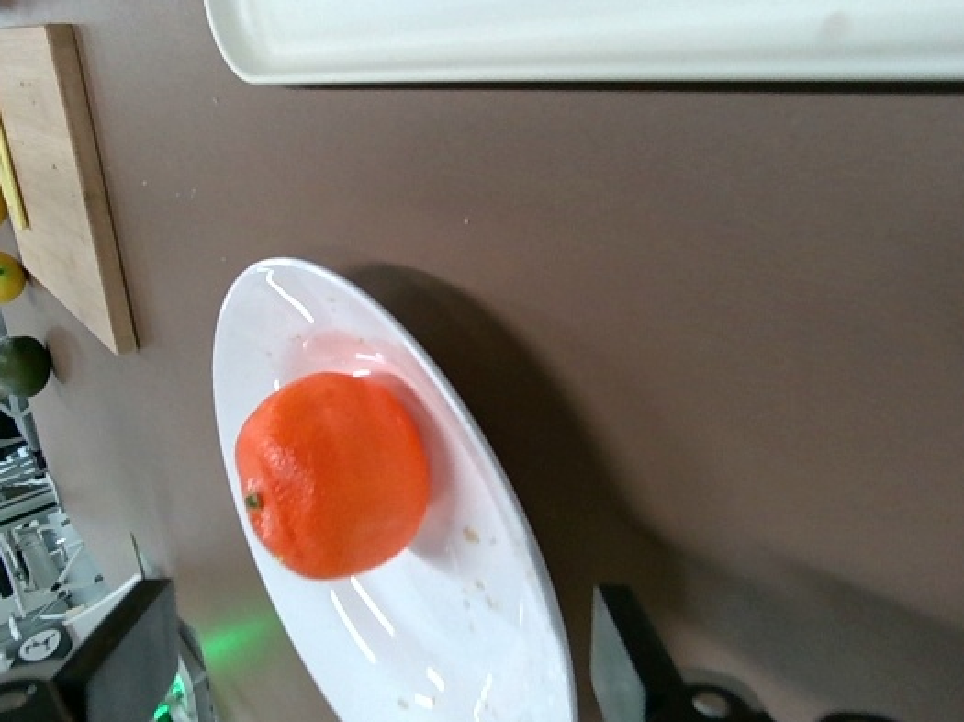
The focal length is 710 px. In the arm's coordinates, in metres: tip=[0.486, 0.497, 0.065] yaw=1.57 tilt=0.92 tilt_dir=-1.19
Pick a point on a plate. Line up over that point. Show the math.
Plate: at (436, 651)
Going straight down, the gripper lands at: (510, 528)
Error right in the image: about -0.060 m
Error up in the image: about -0.111 m
Image right, in the arm's axes = (cos(yaw), sin(yaw)) = (cos(1.57), sin(1.57)) = (0.001, 1.000)
Image up, in the arm's axes = (-sin(yaw), cos(yaw)) = (-1.000, 0.001)
Move = error right * image right + error up * image up = -0.060 * (0.001, 1.000) + (-0.111) * (-1.000, 0.001) = (0.111, -0.060) m
Goal = tip + move = (0.486, 0.497) + (0.111, -0.060) = (0.597, 0.437) m
Length of the move = sqrt(0.111^2 + (-0.060)^2) = 0.126 m
Lined up before the move (within 0.02 m)? 0.126 >= 0.02, so no
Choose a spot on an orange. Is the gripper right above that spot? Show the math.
Orange: at (333, 467)
Going straight down, the gripper lands at: (510, 528)
Error right in the image: about -0.061 m
Error up in the image: about -0.005 m (measured in the arm's xy plane; from this camera angle, the point appears above the landing spot)
Image right, in the arm's axes = (cos(yaw), sin(yaw)) = (cos(1.57), sin(1.57)) = (0.001, 1.000)
Image up, in the arm's axes = (-sin(yaw), cos(yaw)) = (-1.000, 0.001)
Move = error right * image right + error up * image up = -0.061 * (0.001, 1.000) + (-0.005) * (-1.000, 0.001) = (0.005, -0.061) m
Goal = tip + move = (0.486, 0.497) + (0.005, -0.061) = (0.491, 0.436) m
Length of the move = sqrt(0.005^2 + (-0.061)^2) = 0.061 m
Lined up (within 0.02 m)? 0.061 >= 0.02, so no
